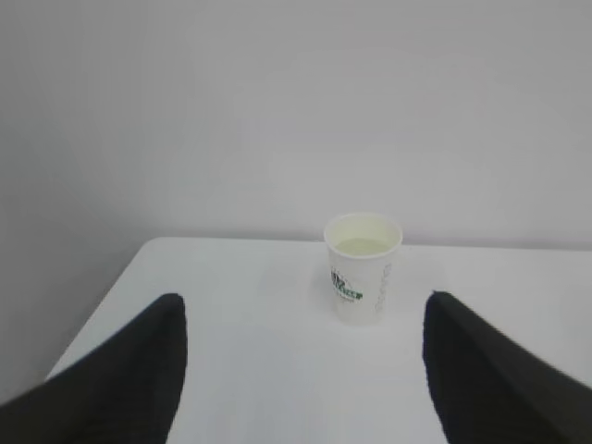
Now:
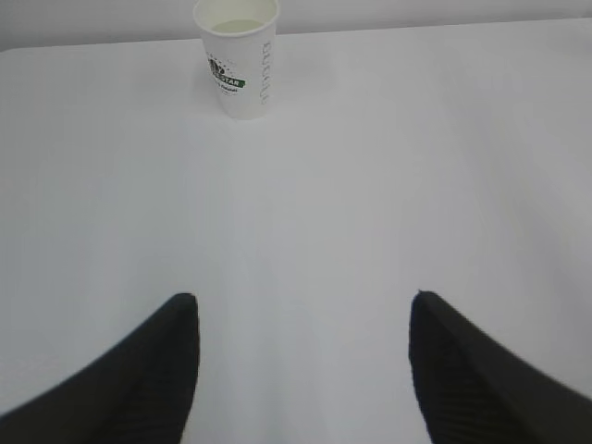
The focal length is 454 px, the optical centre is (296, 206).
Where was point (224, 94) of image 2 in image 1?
[341, 302]
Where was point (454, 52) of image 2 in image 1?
[581, 281]
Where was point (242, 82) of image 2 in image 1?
[360, 295]
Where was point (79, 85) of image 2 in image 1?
[212, 275]
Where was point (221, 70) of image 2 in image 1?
[342, 283]
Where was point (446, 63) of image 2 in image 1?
[572, 293]
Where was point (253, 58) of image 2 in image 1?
[374, 277]
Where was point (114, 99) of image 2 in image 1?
[239, 292]
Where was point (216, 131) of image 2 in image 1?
[329, 337]
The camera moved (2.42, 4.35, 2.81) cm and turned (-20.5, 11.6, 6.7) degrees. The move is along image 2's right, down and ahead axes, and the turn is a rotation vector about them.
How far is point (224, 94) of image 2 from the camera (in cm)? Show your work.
Same point in image 1: (341, 302)
Lens distortion: small
Without the rotation = (341, 302) rotated by (20.5, -11.6, -6.7) degrees = (249, 137)
Disparity in y = 137 - 94 = 43 px
Pixels from centre = 137 - 206 = -69 px
Depth = (focal length · move down - pixels from centre · move ahead) / disparity = (454 · 4.35 - (-69) · 2.81) / 43 = (1974.9 - (-193.89)) / 43 = 2168.79 / 43 = 50.4 cm
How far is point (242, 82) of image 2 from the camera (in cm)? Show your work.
Same point in image 1: (360, 295)
Lens distortion: small
Without the rotation = (360, 295) rotated by (20.5, -11.6, -6.7) degrees = (267, 128)
Disparity in y = 128 - 82 = 46 px
Pixels from centre = 128 - 206 = -78 px
Depth = (focal length · move down - pixels from centre · move ahead) / disparity = (454 · 4.35 - (-78) · 2.81) / 46 = (1974.9 - (-219.18)) / 46 = 2194.08 / 46 = 47.7 cm
